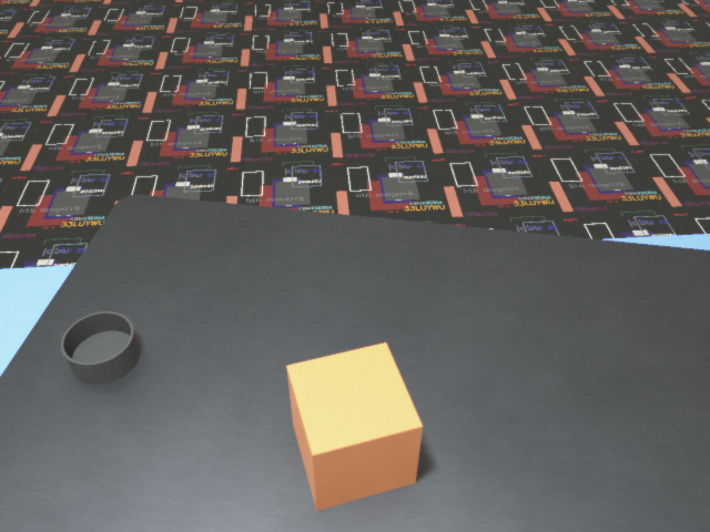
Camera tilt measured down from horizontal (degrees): 43 deg
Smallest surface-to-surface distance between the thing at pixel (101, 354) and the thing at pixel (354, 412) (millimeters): 107 mm
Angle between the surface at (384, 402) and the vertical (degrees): 90 deg
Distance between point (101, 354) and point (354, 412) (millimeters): 181 mm
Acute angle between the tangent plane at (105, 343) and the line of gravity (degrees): 90 deg
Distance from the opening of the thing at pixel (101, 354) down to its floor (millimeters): 16 mm
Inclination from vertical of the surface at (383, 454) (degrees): 0 deg
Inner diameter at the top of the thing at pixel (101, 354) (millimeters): 39 mm
